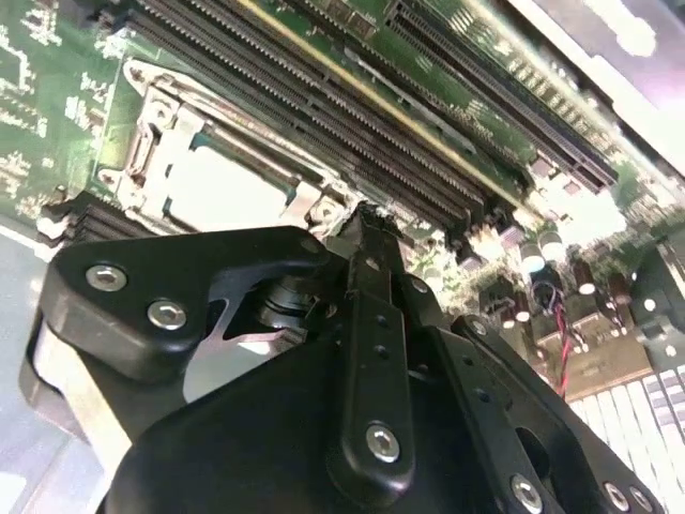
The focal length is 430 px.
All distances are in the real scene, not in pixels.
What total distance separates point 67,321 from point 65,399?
0.060 feet

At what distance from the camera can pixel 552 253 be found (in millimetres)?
161

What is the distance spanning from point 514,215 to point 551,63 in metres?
0.094

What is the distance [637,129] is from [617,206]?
0.343ft

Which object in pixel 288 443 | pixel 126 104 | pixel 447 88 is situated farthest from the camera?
pixel 126 104

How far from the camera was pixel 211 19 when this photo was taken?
0.126 metres

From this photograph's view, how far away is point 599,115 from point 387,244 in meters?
0.081

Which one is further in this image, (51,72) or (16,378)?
(16,378)

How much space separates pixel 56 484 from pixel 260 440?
0.161 metres

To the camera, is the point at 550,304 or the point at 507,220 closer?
the point at 507,220

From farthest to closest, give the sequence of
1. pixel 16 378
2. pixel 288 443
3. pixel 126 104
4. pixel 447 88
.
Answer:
pixel 16 378
pixel 126 104
pixel 447 88
pixel 288 443

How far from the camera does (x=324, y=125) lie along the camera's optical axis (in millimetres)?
146

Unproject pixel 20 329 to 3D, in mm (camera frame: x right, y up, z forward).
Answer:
(-144, -34, 190)

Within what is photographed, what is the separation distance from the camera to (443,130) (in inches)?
5.32

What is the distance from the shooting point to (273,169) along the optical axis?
0.159 m

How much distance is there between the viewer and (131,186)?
0.175 metres

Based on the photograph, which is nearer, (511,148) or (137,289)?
(137,289)

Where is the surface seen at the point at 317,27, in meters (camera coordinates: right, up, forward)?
(-0.007, 0.065, 0.120)

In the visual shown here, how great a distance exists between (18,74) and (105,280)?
13.3 cm

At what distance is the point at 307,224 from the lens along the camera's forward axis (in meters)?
0.174

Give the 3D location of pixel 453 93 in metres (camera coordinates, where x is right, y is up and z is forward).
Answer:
(0.035, 0.051, 0.132)

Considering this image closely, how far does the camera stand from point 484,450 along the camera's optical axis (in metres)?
0.068

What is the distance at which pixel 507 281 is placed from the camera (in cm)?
18.5
